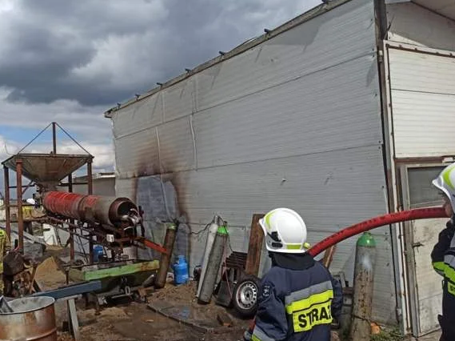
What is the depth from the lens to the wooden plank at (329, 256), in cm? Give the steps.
Opposite edges: (334, 245), (325, 266)
Real span across the line of sight ≈ 37.1 cm
Span in the image = √((334 − 325)² + (266 − 245)²) = 23 px
Focal length ≈ 410 px
Depth = focal length × real span / span in the image = 410 × 37.1 / 23 = 661.3 cm
